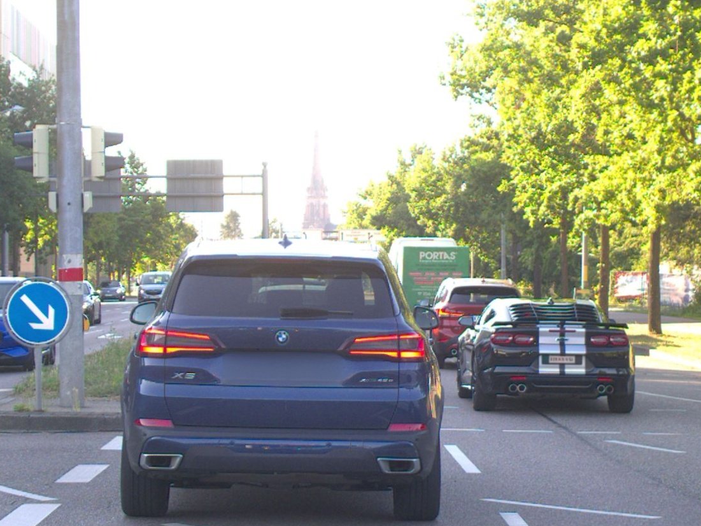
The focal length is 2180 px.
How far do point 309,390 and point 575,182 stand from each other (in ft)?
175

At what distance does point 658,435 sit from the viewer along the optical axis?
22.4 meters

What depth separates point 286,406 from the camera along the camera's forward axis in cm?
1218

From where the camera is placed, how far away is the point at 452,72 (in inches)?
2652

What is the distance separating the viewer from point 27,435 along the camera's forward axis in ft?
66.2

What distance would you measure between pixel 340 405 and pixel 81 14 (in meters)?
13.0

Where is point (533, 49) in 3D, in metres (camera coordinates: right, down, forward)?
(4.67, -5.40, 55.73)

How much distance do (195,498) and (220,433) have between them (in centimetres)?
85

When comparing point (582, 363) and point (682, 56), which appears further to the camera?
point (682, 56)

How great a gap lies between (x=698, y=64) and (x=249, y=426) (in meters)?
25.5

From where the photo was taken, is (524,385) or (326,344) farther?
(524,385)

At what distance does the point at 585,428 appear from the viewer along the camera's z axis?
23.3 m

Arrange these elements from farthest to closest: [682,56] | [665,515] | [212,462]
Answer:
[682,56] → [665,515] → [212,462]

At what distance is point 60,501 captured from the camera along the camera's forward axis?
1458 centimetres

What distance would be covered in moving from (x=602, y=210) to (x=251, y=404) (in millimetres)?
52149

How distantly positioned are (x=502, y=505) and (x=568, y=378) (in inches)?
383

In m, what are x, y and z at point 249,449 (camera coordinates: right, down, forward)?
(-0.57, 1.04, 12.21)

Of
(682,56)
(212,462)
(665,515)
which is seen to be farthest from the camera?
(682,56)

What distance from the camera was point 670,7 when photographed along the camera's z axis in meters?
36.1

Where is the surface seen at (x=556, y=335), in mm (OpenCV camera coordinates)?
(2327, 808, 24632)

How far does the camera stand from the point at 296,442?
1221cm

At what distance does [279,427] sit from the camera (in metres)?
12.2

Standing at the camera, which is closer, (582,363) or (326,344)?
(326,344)
